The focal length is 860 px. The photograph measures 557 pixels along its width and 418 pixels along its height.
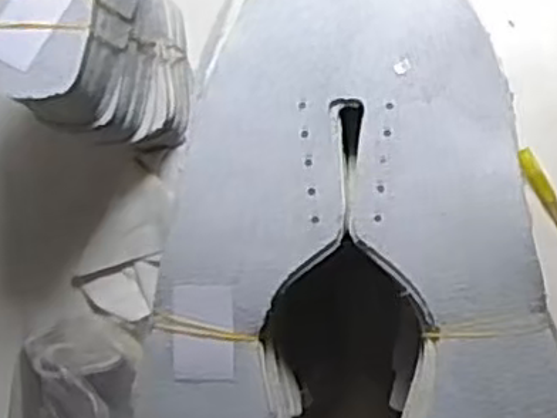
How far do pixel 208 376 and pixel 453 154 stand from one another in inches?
6.20

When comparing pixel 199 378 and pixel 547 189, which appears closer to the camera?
pixel 199 378

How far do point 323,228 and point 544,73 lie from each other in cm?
23.5

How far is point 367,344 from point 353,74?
19.9cm

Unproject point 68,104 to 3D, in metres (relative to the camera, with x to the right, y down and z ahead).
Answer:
(-0.109, -0.055, 0.474)

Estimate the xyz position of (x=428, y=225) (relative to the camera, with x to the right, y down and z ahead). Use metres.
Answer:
(0.072, 0.008, 0.404)

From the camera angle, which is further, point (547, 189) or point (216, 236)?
point (547, 189)

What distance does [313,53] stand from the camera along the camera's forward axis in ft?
1.408

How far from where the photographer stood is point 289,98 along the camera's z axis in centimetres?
42.6

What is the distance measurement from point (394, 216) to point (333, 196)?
32 millimetres

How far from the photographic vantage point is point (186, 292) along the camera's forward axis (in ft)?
1.358

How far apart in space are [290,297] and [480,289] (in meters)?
0.181

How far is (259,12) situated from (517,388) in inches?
8.83

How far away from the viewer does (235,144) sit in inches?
16.80

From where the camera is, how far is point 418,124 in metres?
0.411

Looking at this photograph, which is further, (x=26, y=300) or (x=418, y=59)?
(x=26, y=300)

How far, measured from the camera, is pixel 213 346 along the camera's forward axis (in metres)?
0.416

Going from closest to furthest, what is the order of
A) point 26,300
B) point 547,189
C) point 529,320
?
point 529,320 < point 547,189 < point 26,300

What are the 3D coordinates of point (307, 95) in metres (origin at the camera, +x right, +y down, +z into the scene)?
(0.015, -0.055, 0.426)

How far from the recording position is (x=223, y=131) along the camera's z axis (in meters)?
0.429

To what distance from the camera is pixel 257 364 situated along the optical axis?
0.415m

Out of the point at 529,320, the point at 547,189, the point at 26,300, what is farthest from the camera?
the point at 26,300

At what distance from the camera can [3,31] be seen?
45.5 cm
